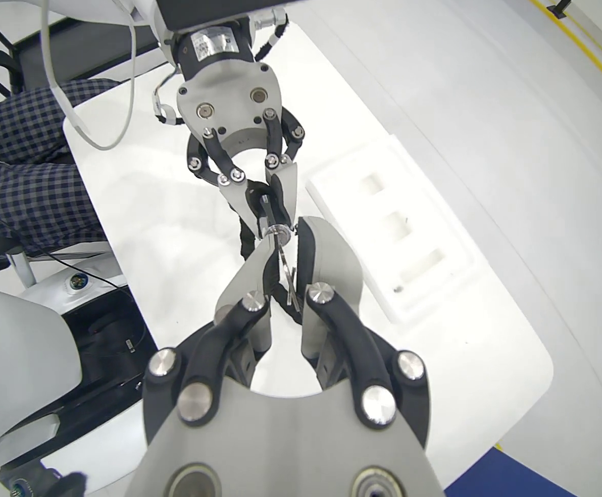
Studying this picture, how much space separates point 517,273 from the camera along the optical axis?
1134 millimetres

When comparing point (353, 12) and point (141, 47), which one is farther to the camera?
point (353, 12)

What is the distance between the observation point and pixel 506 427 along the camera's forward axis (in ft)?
1.413

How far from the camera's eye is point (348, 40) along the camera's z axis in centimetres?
129.9

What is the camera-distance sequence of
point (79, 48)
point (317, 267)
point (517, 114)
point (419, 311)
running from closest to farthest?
point (317, 267) → point (419, 311) → point (79, 48) → point (517, 114)

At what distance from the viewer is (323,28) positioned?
129.9 cm

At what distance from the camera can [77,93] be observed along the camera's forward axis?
0.524 metres

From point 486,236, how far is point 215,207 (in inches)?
49.97

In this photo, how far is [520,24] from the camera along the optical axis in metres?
1.446

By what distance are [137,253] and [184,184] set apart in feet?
0.505

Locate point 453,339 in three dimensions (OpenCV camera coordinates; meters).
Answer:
(0.281, 0.170, 0.454)

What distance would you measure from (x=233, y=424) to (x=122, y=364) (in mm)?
847

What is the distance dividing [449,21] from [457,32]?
0.340 feet

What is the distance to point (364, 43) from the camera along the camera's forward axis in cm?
130.4

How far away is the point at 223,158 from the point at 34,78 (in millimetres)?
1082

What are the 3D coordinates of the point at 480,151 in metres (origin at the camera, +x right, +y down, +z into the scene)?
(0.950, -0.512, 1.240)

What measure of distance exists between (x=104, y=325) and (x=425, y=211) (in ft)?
2.922

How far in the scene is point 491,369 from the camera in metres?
0.449

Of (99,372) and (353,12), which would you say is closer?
(99,372)

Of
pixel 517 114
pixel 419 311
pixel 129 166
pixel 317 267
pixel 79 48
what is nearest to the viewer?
pixel 317 267

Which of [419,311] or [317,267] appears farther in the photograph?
[419,311]

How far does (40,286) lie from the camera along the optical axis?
2.081 feet

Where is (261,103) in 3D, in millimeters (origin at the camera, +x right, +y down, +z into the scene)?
(-29, -105, 169)
